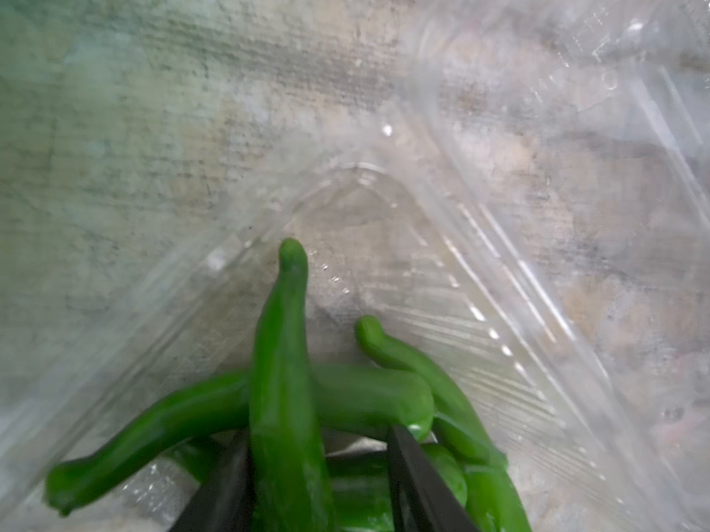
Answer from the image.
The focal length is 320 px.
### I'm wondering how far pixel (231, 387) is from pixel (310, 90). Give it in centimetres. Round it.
10 centimetres

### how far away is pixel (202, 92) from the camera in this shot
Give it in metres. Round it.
0.10 metres

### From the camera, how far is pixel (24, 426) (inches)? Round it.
3 inches

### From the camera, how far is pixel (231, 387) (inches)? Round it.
3 inches

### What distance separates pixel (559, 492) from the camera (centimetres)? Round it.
17 centimetres

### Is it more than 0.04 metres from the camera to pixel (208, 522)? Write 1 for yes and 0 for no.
1

